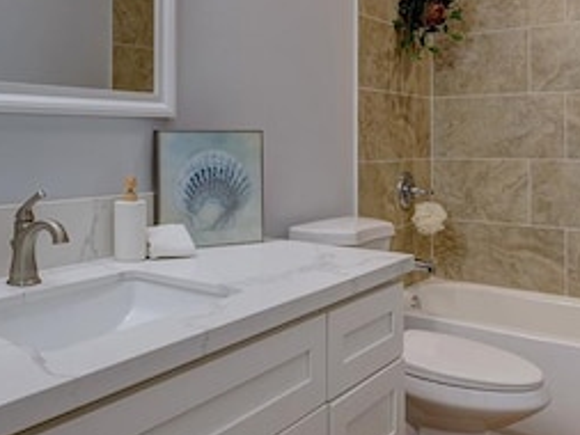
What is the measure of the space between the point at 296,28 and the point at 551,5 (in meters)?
1.42

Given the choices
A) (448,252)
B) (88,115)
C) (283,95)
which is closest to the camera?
(88,115)

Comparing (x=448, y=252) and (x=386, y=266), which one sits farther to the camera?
(x=448, y=252)

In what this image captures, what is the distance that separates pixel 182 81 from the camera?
169 centimetres

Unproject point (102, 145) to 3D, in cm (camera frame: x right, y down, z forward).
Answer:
(-47, -18, 148)

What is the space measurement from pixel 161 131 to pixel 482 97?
203cm

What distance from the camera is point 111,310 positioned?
136 cm

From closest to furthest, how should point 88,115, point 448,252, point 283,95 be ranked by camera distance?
point 88,115 < point 283,95 < point 448,252

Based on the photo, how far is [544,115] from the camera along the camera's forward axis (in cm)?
305

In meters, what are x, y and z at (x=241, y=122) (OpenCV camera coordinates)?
(-0.16, -0.30, 1.93)

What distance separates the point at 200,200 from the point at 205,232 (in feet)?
0.30

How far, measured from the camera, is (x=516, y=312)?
3.10 meters

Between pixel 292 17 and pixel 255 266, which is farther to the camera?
pixel 292 17

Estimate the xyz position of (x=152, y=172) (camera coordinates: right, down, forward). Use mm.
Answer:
(-376, -124, 1638)

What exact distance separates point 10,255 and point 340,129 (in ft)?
5.01

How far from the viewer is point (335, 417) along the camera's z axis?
1.42 metres

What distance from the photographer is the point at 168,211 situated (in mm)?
1634

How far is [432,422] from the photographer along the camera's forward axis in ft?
7.05

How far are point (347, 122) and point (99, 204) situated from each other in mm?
1324

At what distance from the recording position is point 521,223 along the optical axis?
125 inches

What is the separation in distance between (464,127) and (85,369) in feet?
9.07

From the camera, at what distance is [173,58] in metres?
1.61
